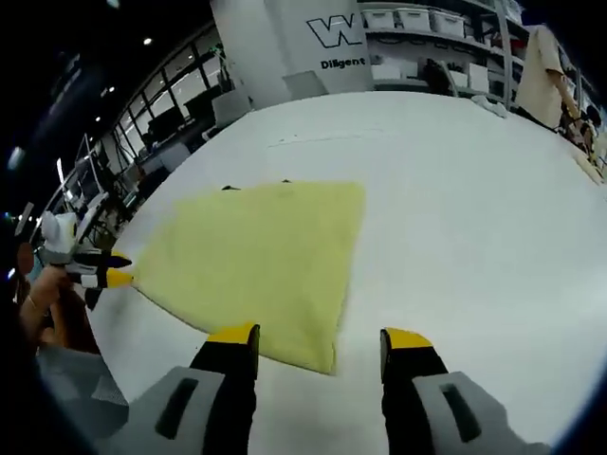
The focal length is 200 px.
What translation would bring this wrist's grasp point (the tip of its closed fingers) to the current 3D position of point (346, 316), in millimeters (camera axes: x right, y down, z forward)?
(14, 7, 22)

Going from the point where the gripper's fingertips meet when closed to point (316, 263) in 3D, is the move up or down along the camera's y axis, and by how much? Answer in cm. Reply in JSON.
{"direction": "up", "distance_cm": 3.1}

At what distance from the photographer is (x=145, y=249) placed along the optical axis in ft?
0.955

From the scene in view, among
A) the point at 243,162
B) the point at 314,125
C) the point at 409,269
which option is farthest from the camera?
the point at 314,125

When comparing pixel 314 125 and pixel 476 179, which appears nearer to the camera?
pixel 476 179

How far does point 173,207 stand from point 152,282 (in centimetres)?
21.4

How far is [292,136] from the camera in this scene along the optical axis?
44.0 cm

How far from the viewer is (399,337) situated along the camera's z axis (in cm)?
8.6

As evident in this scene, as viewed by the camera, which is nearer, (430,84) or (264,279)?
(264,279)

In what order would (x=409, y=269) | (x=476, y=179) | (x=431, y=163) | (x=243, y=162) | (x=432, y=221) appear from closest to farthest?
1. (x=409, y=269)
2. (x=432, y=221)
3. (x=476, y=179)
4. (x=431, y=163)
5. (x=243, y=162)

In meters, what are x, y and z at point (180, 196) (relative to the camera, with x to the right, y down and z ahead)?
(-0.323, -0.099, 0.395)

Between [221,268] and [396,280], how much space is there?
18.6 cm

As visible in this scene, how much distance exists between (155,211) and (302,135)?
16.88 inches

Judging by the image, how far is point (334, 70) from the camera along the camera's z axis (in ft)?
5.842

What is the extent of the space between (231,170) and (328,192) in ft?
0.864

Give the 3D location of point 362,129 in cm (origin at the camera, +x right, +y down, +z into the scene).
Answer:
(10.5, -24.1, 38.9)

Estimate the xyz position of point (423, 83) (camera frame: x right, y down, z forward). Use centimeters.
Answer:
(100.1, -142.6, 123.3)

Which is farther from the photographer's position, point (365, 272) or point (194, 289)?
point (194, 289)

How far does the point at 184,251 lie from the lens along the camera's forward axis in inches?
9.85

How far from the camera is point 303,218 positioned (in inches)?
9.07

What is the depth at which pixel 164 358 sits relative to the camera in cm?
14.4

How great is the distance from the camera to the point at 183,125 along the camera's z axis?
2.111 m

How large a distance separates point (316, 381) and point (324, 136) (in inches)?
16.98

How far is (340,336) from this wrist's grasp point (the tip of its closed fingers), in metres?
0.025

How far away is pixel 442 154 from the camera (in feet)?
0.889

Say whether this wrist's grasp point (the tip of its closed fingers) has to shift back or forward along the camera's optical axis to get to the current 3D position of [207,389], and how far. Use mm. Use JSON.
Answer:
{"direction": "back", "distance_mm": 81}

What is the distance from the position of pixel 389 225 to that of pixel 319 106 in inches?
25.43
